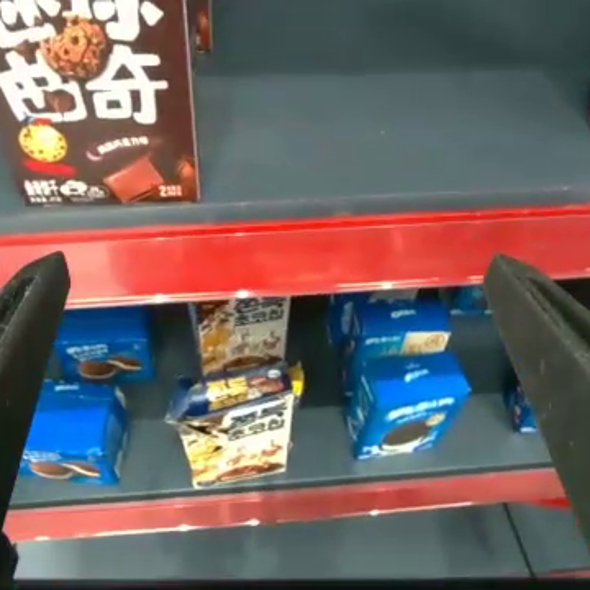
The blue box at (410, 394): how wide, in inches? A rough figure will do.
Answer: roughly 5 in
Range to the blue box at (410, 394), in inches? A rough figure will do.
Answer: Depth: 21 in.
